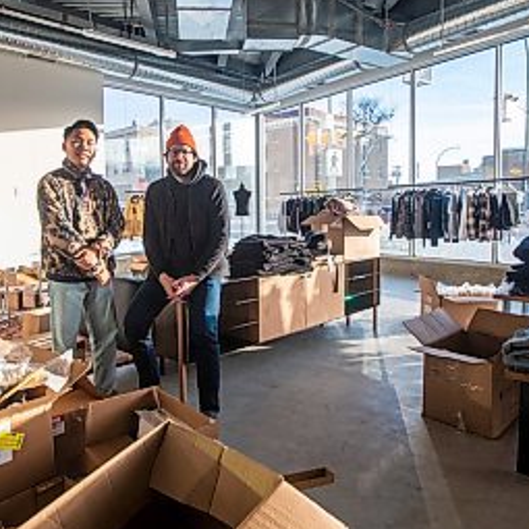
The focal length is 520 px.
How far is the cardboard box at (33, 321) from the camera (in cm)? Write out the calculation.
Edges: (34, 309), (34, 336)
Physical size ~ 21.6 cm
Size in the image = 336 - 309 = 27 px
Depth = focal length * physical size / size in the image = 520 * 21.6 / 27 = 416.0 cm
